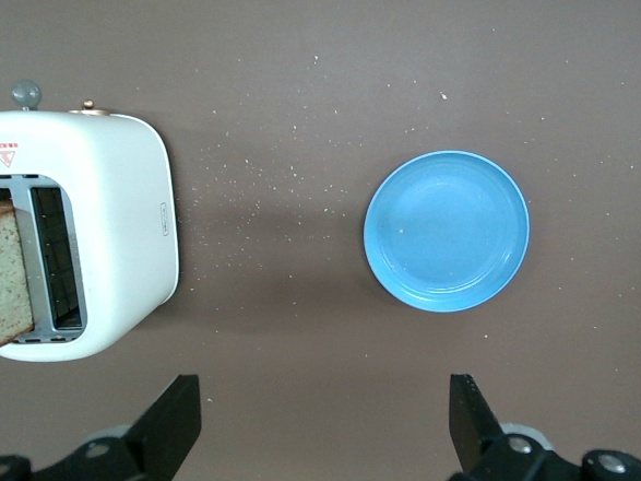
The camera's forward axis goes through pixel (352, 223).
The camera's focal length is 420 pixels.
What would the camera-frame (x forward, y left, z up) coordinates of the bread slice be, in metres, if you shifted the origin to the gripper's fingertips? (0.187, 0.273, -0.008)
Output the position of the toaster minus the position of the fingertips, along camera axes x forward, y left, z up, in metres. (0.183, 0.211, 0.098)
